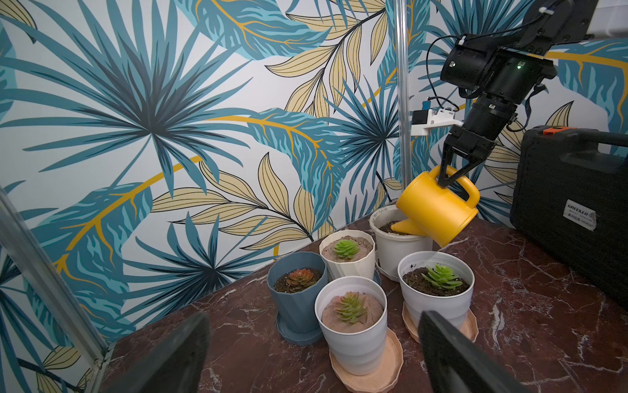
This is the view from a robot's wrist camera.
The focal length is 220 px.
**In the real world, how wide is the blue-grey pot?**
114 millimetres

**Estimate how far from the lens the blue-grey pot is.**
440 millimetres

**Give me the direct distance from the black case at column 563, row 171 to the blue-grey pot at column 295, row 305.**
661 millimetres

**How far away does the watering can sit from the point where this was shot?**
416 millimetres

